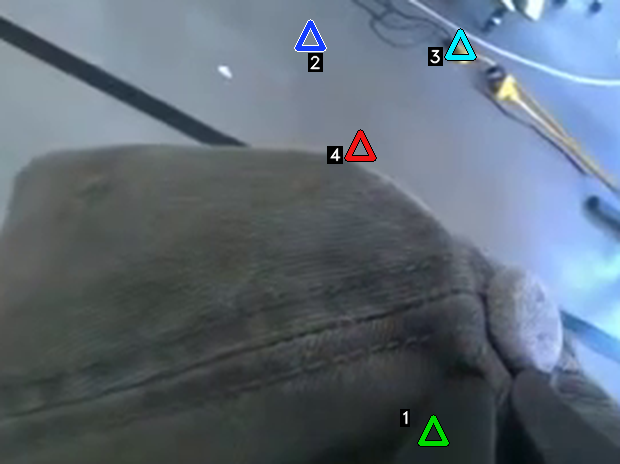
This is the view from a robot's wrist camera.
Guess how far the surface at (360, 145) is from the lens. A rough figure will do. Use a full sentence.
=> In camera coordinates, the surface at (360, 145) has a depth of 7 feet.
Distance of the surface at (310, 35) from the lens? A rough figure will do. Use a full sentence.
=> By my estimate, the surface at (310, 35) is 8 feet from the camera.
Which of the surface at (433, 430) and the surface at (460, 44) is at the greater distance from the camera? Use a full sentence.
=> Measured from the camera, the farther of the surface at (433, 430) and the surface at (460, 44) is the surface at (460, 44).
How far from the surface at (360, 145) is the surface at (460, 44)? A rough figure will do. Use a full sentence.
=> Taking depth into account, the surface at (460, 44) and the surface at (360, 145) are 3 feet apart.
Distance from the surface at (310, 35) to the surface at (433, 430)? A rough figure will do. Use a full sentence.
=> The Euclidean distance from the surface at (433, 430) to the surface at (310, 35) measures 8 feet.
